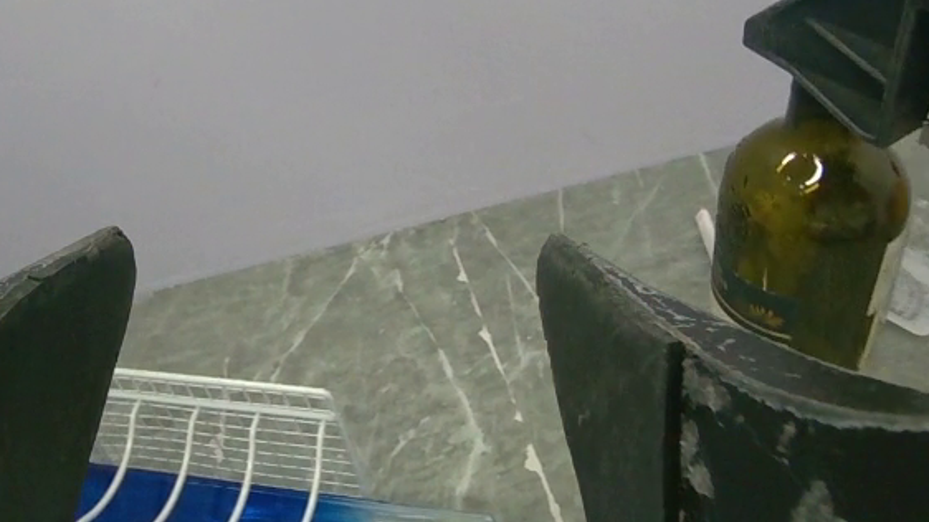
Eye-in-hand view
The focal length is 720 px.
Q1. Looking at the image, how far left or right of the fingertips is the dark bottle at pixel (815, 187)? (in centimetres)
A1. 18.3 cm to the right

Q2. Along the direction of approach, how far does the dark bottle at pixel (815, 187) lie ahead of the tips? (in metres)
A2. approx. 0.088 m

